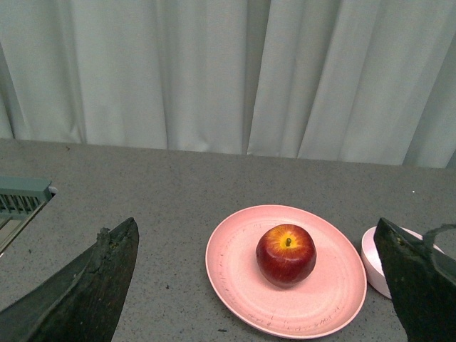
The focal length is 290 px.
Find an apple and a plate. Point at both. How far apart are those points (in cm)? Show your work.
Apple: pixel (286, 249), depth ~ 36.8 cm
Plate: pixel (314, 309), depth ~ 37.2 cm
Offset in the image plane ~ 9.0 cm
Depth offset = 37.2 - 36.8 = 0.4 cm
Total distance = sqrt(offset in the image plane**2 + depth offset**2) = sqrt(9.0**2 + 0.4**2) = 9.0 cm
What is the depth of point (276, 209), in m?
0.502
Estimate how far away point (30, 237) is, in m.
0.457
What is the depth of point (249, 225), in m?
0.484
